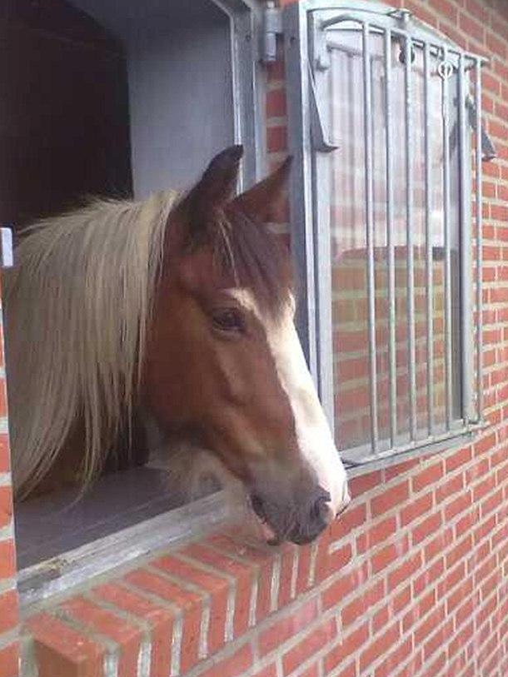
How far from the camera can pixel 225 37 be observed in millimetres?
2495

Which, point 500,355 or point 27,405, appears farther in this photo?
point 500,355

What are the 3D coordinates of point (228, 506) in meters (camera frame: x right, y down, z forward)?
(-0.07, 0.45, 2.23)

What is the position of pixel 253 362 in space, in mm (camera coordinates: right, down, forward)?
(-1, 54, 1898)

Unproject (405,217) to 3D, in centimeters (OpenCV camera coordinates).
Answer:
(49, -39, 273)

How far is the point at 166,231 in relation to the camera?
2.04m

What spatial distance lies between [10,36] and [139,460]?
2082mm

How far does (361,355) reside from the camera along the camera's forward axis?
2671mm

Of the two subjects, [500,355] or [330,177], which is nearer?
[330,177]

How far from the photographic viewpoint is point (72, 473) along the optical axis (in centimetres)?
222

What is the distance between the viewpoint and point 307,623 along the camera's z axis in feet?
8.42

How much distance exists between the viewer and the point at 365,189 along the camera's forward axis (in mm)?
2500

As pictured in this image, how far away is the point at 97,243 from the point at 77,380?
0.34 meters

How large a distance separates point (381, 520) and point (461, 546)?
0.91m

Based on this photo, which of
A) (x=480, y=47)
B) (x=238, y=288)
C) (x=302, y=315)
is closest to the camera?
(x=238, y=288)

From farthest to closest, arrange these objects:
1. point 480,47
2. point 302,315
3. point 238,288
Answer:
point 480,47
point 302,315
point 238,288

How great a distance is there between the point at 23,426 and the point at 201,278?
0.60 meters

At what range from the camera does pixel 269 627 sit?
2363 mm

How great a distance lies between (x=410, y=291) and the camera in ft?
8.95

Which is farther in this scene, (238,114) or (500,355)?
(500,355)

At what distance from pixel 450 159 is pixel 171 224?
1373 mm

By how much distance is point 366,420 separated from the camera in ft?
8.65

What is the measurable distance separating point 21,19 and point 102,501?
83.7 inches
